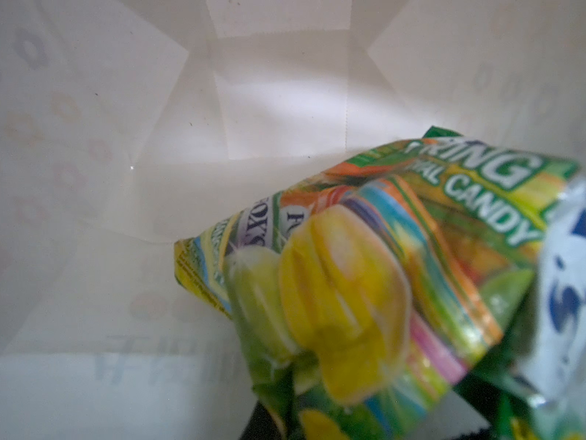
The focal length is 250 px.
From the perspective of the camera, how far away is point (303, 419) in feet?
0.190

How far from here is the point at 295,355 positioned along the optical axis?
0.209 feet

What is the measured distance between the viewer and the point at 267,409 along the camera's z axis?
6.2 cm

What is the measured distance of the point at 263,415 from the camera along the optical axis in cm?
6.1

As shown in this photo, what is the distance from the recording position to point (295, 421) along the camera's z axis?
0.200 ft

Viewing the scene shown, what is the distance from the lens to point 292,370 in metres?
0.063
